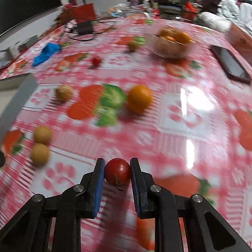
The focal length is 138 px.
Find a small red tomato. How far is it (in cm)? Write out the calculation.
Pixel: (118, 172)
Endpoints: (110, 184), (126, 160)
Size in the image = sqrt((126 - 110)**2 + (184 - 160)**2) = 29 px
Physical size ~ 2.4 cm
Depth = focal length * physical size / size in the image = 138 * 2.4 / 29 = 11.4 cm
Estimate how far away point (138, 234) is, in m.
0.097
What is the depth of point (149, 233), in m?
0.095
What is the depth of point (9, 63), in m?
1.210
